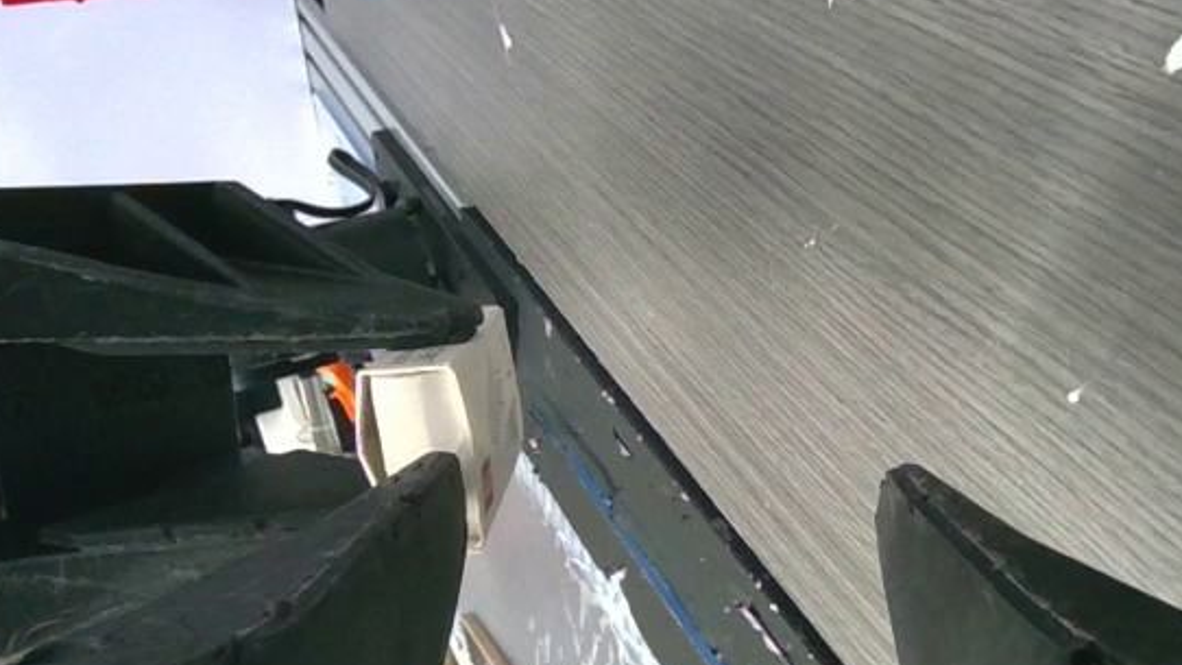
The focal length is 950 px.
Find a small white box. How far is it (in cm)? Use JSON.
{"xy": [439, 393], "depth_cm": 14.5}
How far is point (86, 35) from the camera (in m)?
0.634
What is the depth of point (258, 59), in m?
0.702
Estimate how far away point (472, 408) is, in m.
0.148
